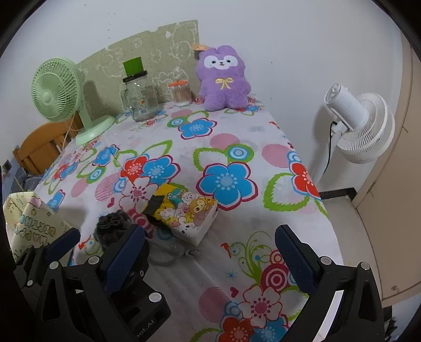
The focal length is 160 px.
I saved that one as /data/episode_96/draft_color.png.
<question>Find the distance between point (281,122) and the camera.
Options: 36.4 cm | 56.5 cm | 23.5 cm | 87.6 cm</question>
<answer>56.5 cm</answer>
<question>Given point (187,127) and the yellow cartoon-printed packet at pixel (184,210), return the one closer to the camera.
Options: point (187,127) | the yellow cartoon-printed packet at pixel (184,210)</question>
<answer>the yellow cartoon-printed packet at pixel (184,210)</answer>
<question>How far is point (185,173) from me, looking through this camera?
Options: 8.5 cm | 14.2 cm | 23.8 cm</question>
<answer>23.8 cm</answer>
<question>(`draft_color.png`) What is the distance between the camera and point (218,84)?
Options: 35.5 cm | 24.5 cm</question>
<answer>35.5 cm</answer>
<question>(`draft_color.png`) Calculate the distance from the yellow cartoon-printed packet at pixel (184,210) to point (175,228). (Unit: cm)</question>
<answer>2.2 cm</answer>
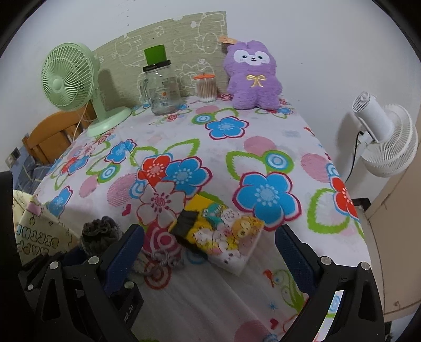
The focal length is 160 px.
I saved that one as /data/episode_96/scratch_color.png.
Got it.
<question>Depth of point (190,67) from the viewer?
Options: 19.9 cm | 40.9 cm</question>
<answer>40.9 cm</answer>
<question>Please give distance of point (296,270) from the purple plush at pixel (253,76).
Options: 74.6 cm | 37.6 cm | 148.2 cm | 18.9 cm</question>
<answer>37.6 cm</answer>
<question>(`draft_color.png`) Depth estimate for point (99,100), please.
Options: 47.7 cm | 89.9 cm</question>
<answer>47.7 cm</answer>
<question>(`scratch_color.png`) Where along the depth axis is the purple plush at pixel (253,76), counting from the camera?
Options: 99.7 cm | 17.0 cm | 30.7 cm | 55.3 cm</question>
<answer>30.7 cm</answer>
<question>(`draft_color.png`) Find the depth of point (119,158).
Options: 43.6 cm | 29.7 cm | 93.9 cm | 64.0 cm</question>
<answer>29.7 cm</answer>
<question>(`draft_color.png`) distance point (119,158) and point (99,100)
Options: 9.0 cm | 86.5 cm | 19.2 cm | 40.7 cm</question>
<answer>40.7 cm</answer>
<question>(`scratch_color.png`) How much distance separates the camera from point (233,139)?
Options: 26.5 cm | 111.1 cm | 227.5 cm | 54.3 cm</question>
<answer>26.5 cm</answer>
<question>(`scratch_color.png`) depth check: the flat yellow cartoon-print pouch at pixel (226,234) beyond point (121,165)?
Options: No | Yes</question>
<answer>No</answer>
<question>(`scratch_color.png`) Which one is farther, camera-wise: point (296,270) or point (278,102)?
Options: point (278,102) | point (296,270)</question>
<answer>point (278,102)</answer>
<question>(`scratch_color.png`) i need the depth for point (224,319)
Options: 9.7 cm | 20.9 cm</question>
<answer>9.7 cm</answer>
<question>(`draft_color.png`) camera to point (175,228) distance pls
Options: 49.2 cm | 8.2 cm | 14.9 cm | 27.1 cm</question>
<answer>14.9 cm</answer>
